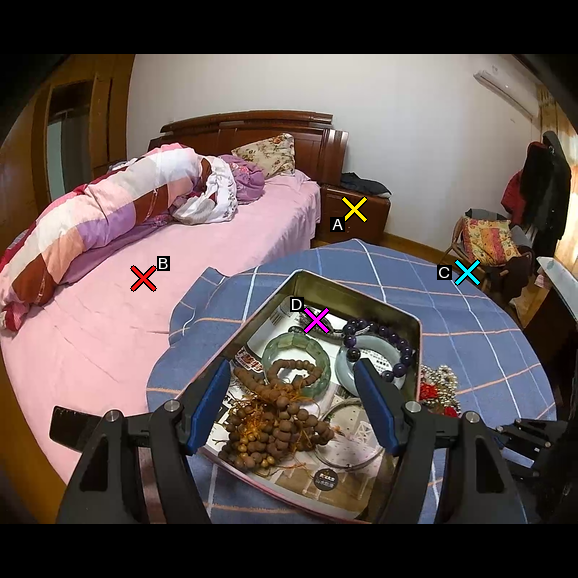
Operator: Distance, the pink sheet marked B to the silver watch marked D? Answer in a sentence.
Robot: The silver watch marked D lies at a distance from the pink sheet marked B of about 50.9cm.
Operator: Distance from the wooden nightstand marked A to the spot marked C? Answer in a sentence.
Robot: The spot marked C and the wooden nightstand marked A sit about 100.4cm from each other.
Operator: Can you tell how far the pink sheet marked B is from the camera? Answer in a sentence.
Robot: The range from the camera to the pink sheet marked B is 49.9cm.
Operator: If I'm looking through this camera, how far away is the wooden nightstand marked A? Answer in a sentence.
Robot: The wooden nightstand marked A sits 150.5cm from the camera.
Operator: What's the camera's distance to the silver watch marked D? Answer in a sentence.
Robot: The silver watch marked D appears at a camera distance of 22.6cm.
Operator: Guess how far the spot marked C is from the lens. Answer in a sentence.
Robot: The range from the camera to the spot marked C is 128.6cm.
